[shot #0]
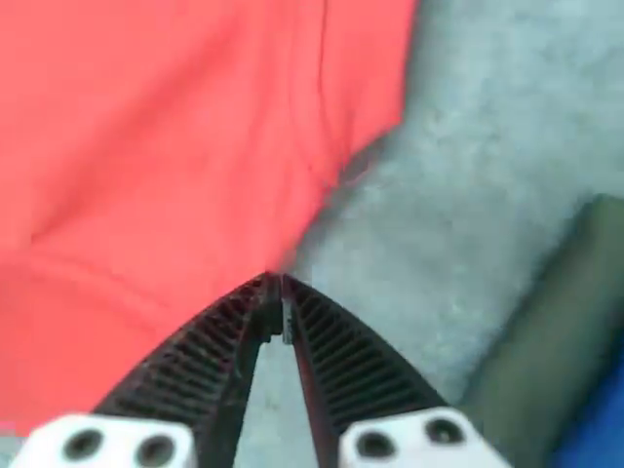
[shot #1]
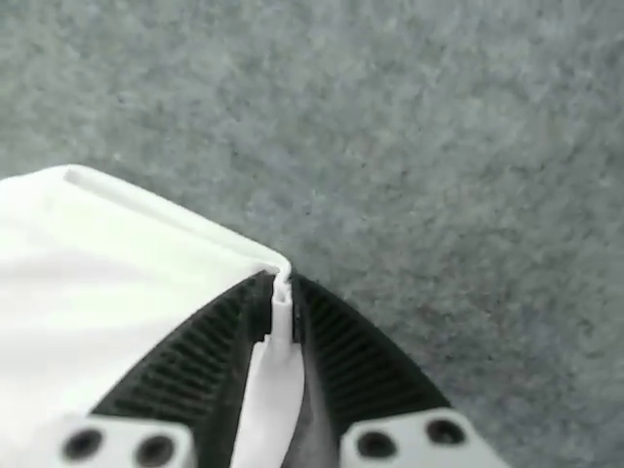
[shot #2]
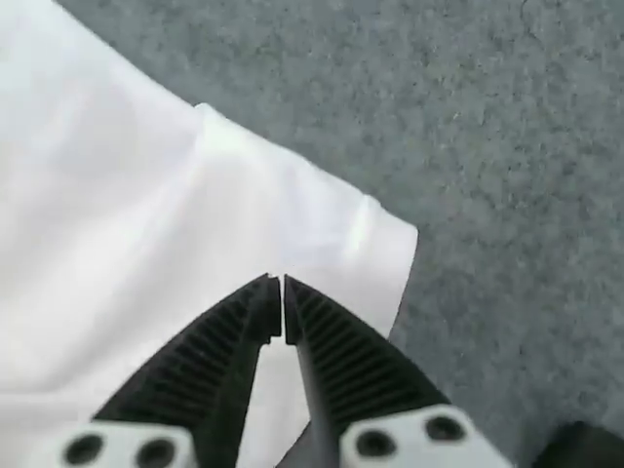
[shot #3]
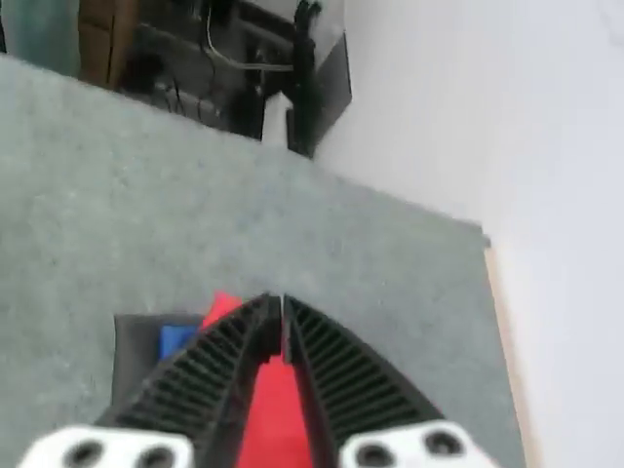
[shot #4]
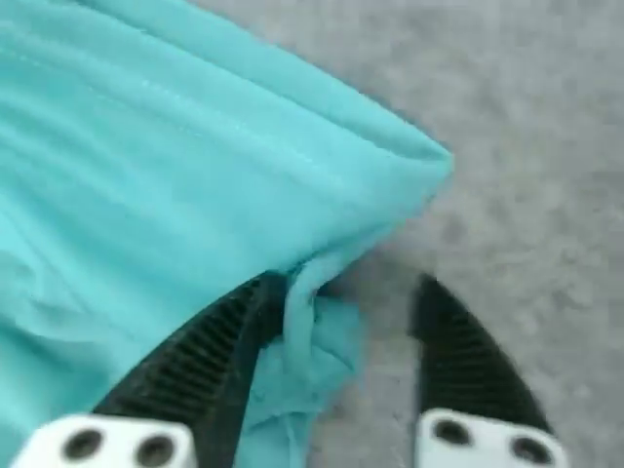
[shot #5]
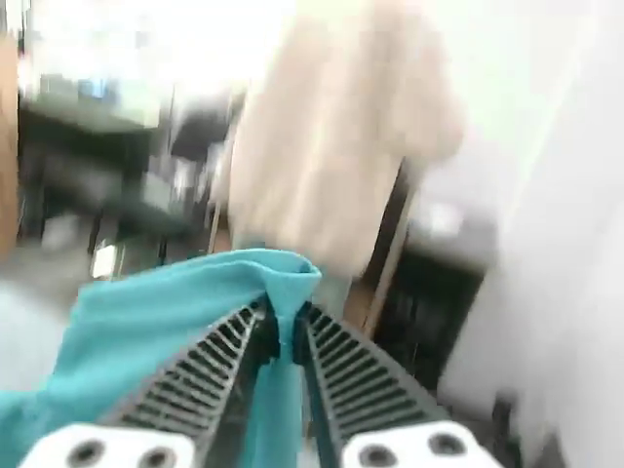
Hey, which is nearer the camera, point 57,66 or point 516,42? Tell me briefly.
Point 516,42.
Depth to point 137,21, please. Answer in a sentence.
Its depth is about 210.8 cm.
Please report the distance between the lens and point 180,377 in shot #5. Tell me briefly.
Maybe 9.2 cm.
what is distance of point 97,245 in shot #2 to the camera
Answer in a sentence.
I'd estimate 17.9 cm.
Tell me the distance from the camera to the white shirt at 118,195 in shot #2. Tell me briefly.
Maybe 17.9 cm.
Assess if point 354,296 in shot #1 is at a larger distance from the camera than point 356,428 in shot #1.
Yes
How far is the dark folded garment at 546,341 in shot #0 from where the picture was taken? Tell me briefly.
14.3 cm or so.
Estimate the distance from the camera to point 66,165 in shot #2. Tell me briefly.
Looks like 17.5 cm.
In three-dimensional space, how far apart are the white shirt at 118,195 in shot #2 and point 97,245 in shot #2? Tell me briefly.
Roughly 2.2 cm.
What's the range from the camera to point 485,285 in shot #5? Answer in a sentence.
It's about 178.4 cm away.
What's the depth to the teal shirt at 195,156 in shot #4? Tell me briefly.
Somewhere near 11.1 cm.
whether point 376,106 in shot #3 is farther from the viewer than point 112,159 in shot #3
Yes
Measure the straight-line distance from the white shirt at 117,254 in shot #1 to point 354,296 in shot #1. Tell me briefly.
approx 6.3 cm
